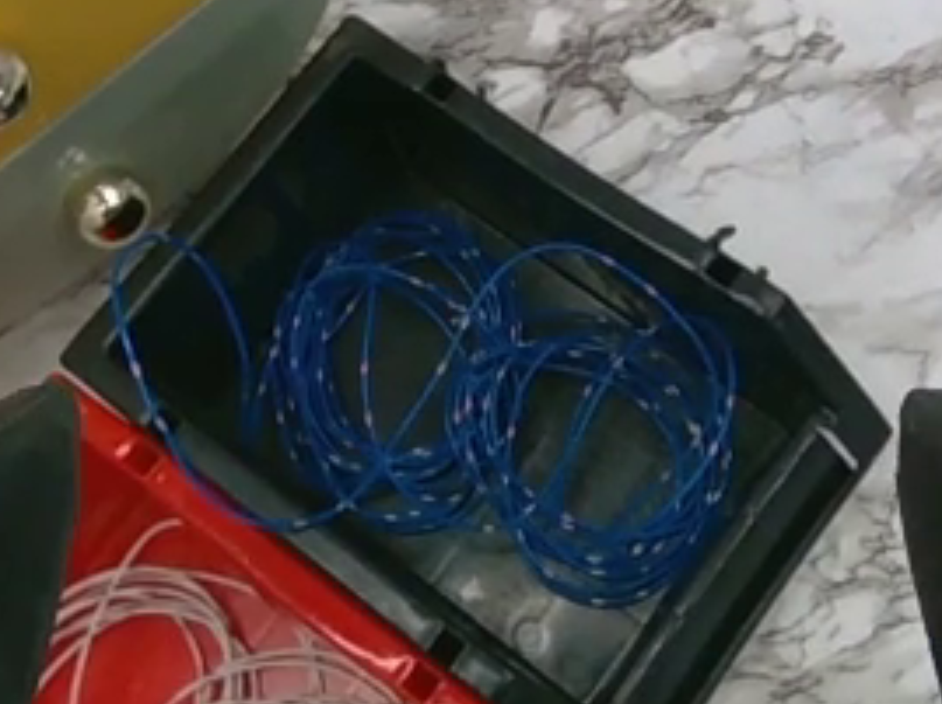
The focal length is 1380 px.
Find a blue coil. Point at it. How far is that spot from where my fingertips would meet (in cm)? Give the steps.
Where the fingertips would meet: at (485, 422), depth ~ 14.9 cm
Blue coil: at (446, 460), depth ~ 39.6 cm
Ahead = object depth - fingertip depth = 39.6 - 14.9 = 24.7 cm
Right of the fingertips ~ -2.2 cm
Down from the fingertips ~ 4.2 cm
Straight-line distance = sqrt(ahead**2 + right**2 + down**2) = sqrt(24.7**2 + (-2.2)**2 + 4.2**2) = 25.2 cm
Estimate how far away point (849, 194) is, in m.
0.425
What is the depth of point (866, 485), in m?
0.396
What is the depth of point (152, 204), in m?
0.406
